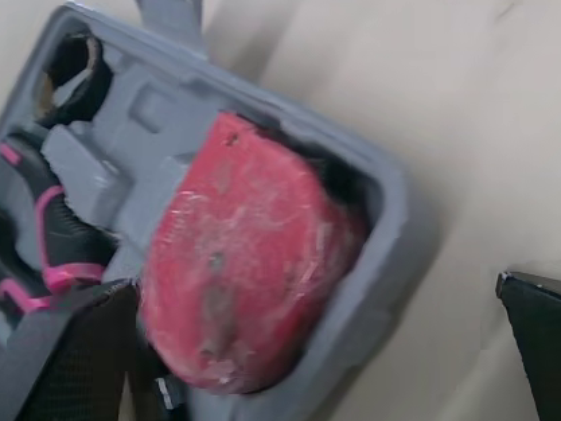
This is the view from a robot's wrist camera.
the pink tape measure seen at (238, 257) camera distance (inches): 4.4
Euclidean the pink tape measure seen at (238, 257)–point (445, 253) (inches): 1.7
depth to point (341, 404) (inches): 4.3
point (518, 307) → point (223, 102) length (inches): 3.6
